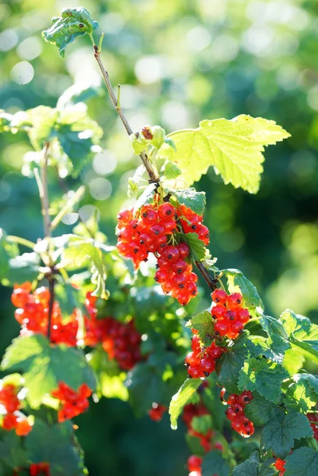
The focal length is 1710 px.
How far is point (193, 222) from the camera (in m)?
0.92
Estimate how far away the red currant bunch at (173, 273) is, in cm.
91.9
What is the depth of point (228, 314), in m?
0.91
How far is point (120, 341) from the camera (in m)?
1.08
